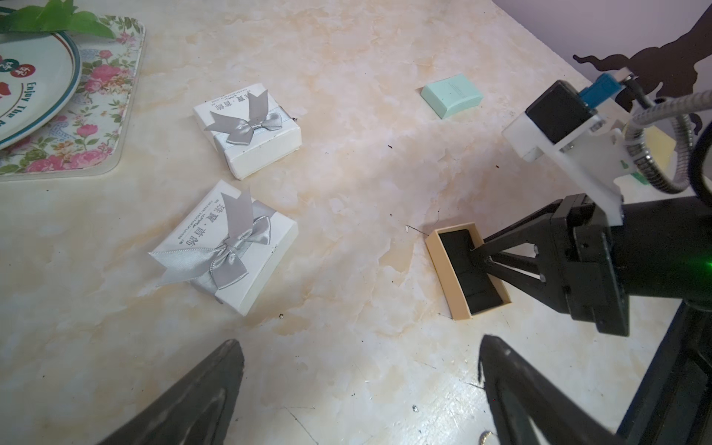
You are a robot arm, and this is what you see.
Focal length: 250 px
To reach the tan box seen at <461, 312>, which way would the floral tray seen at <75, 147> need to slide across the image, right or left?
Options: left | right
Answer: right
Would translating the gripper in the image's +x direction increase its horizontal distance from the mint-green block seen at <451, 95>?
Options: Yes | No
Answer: No
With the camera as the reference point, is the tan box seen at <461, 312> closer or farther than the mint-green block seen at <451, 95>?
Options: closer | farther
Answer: closer
